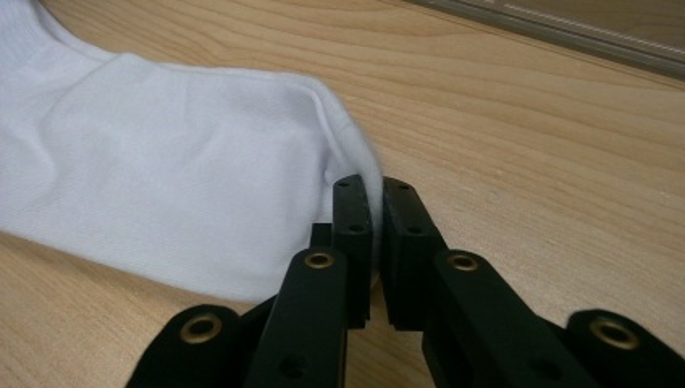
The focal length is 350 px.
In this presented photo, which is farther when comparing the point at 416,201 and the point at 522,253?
the point at 522,253

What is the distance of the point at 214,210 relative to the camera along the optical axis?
4.42 inches

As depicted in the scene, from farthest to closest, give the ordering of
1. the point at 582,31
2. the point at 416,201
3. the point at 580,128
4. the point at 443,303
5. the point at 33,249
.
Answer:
the point at 582,31 > the point at 580,128 > the point at 33,249 > the point at 416,201 > the point at 443,303

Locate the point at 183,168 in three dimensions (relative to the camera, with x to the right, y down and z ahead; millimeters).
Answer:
(-56, -9, 124)

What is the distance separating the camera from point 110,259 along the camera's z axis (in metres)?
0.103

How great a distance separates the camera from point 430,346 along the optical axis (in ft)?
0.240

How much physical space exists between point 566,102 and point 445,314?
118 millimetres

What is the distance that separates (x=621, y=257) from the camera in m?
0.110

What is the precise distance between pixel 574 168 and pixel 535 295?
51 millimetres

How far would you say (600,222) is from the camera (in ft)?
0.381

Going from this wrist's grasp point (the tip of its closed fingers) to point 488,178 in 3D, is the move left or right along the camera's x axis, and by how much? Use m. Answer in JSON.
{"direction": "right", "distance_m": 0.044}

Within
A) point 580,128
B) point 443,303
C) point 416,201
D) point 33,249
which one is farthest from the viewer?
point 580,128

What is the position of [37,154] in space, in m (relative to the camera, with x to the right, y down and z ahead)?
(-0.118, -0.015, 0.135)

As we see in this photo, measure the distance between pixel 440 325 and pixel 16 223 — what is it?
0.132m

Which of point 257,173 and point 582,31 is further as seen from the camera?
point 582,31

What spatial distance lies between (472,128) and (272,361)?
118 mm

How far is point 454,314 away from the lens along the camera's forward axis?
0.201 feet

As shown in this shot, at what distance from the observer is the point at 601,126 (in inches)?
5.25

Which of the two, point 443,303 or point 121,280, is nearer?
point 443,303

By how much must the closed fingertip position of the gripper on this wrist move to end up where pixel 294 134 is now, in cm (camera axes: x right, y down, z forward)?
(-2.6, -2.8, 1.5)

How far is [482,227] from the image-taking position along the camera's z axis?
0.118 m

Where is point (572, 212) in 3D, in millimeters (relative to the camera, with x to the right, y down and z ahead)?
(78, 6, 118)

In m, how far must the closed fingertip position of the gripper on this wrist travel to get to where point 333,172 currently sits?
0.019

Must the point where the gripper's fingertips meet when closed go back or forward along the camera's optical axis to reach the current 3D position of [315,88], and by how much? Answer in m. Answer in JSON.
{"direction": "forward", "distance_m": 0.019}

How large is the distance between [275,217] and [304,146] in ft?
0.098

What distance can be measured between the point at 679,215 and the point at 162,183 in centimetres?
17.4

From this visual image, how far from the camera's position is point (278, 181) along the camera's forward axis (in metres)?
0.116
